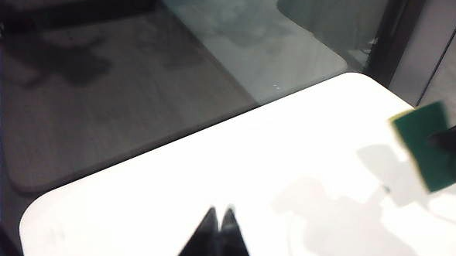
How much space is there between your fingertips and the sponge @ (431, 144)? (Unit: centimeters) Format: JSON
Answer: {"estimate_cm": 43.3}
